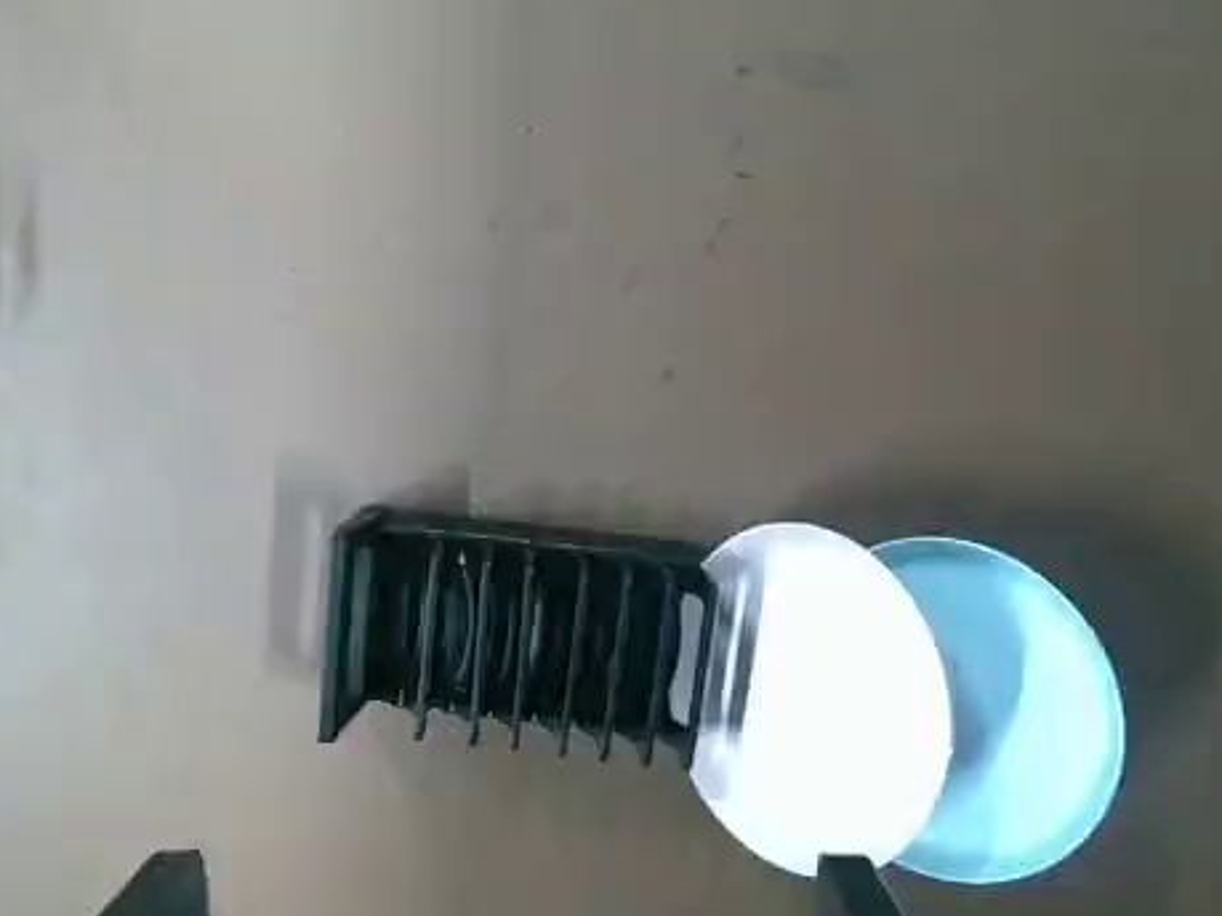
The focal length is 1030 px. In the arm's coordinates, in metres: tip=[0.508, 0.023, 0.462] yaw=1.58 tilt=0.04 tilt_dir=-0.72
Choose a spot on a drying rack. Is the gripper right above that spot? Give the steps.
Drying rack: pixel (517, 635)
Where the gripper would land: (583, 484)
Offset right in the image: about -0.037 m
Offset up in the image: about -0.084 m
Image right, in the arm's axes = (cos(yaw), sin(yaw)) = (cos(1.58), sin(1.58)) = (-0.009, 1.000)
Image up, in the arm's axes = (-sin(yaw), cos(yaw)) = (-1.000, -0.009)
Move = offset right * image right + offset up * image up = -0.037 * (-0.009, 1.000) + (-0.084) * (-1.000, -0.009) = (0.084, -0.036) m
Goal = tip + move = (0.508, 0.023) + (0.084, -0.036) = (0.592, -0.013) m
Length of the move = sqrt(0.084^2 + (-0.036)^2) = 0.091 m
Lined up (within 0.02 m)? 0.091 >= 0.02, so no
